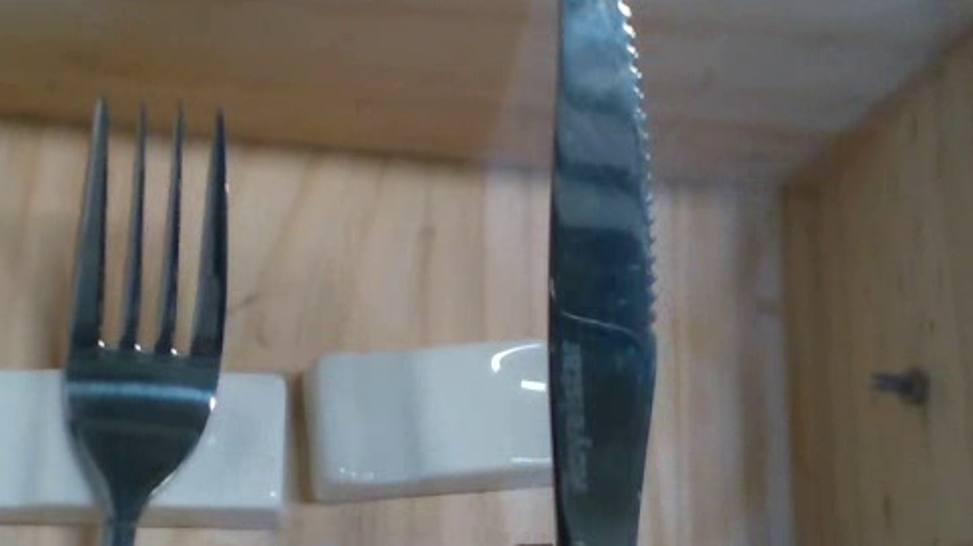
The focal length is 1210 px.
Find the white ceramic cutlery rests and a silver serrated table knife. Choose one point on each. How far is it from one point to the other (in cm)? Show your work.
White ceramic cutlery rests: at (422, 422), depth ≈ 27.2 cm
Silver serrated table knife: at (602, 340), depth ≈ 17.3 cm
Gap across the image ≈ 2.5 cm
Depth gap = 27.2 - 17.3 = 9.9 cm
Distance = √(gap across the image² + depth gap²) = √(2.5² + 9.9²) = 10.2 cm
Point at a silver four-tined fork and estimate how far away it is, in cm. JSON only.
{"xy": [141, 390], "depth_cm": 26.2}
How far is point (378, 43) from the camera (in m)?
0.265
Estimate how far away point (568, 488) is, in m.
0.176
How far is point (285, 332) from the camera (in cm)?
29.0
